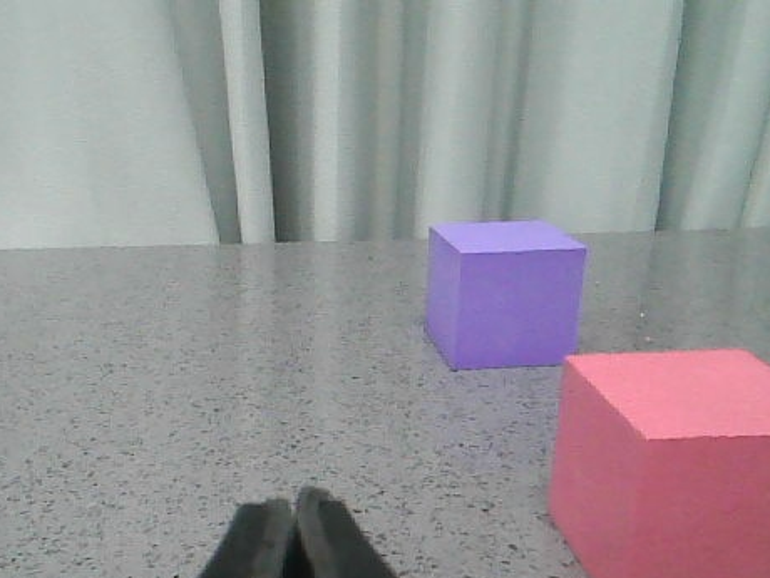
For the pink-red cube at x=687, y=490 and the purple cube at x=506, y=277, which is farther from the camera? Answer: purple cube
